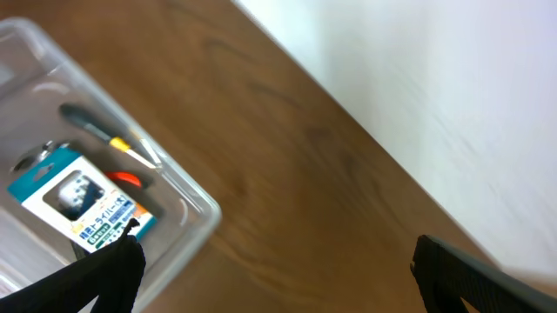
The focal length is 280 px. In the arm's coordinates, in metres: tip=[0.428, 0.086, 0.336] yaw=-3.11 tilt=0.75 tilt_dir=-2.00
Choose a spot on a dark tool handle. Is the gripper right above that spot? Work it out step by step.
Dark tool handle: at (74, 113)
Where the gripper would land: (186, 229)
Error right in the image ≈ -0.158 m
Error up in the image ≈ 0.153 m
Image right, in the arm's axes = (cos(yaw), sin(yaw)) = (cos(-3.11), sin(-3.11)) = (-1.000, -0.032)
Image up, in the arm's axes = (-sin(yaw), cos(yaw)) = (0.032, -1.000)
Move = error right × image right + error up × image up = -0.158 × (-1.000, -0.032) + 0.153 × (0.032, -1.000) = (0.163, -0.148) m
Target = tip + move = (0.428, 0.086) + (0.163, -0.148) = (0.591, -0.062) m
Length of the move = √(0.163² + (-0.148)²) = 0.220 m
Lined up (within 0.02 m)? 0.220 ≥ 0.02, so no
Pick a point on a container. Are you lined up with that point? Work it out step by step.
Container: at (45, 82)
Where the gripper would land: (186, 229)
Error right in the image ≈ -0.201 m
Error up in the image ≈ 0.196 m
Image right, in the arm's axes = (cos(yaw), sin(yaw)) = (cos(-3.11), sin(-3.11)) = (-1.000, -0.032)
Image up, in the arm's axes = (-sin(yaw), cos(yaw)) = (0.032, -1.000)
Move = error right × image right + error up × image up = -0.201 × (-1.000, -0.032) + 0.196 × (0.032, -1.000) = (0.207, -0.190) m
Target = tip + move = (0.428, 0.086) + (0.207, -0.190) = (0.635, -0.104) m
Length of the move = √(0.207² + (-0.190)²) = 0.281 m
Lined up (within 0.02 m)? 0.281 ≥ 0.02, so no
